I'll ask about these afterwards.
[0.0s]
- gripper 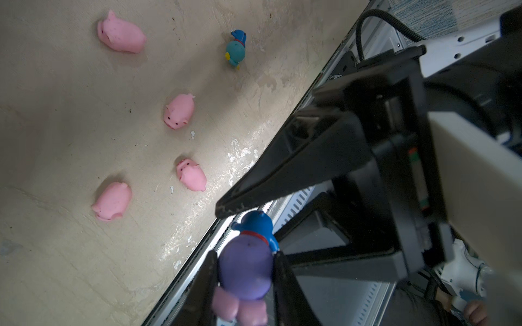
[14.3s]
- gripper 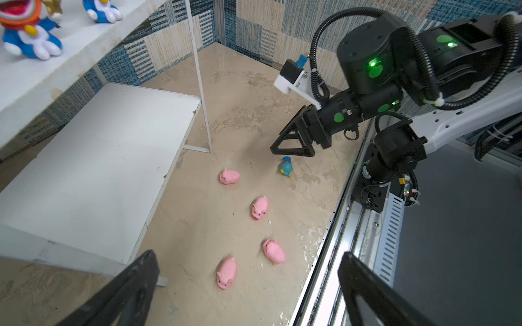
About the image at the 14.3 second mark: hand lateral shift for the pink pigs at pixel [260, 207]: right 2.4 centimeters
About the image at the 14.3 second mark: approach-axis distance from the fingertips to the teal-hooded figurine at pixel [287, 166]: 33.6 centimeters
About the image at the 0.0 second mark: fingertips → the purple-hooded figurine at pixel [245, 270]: 1.5 centimeters
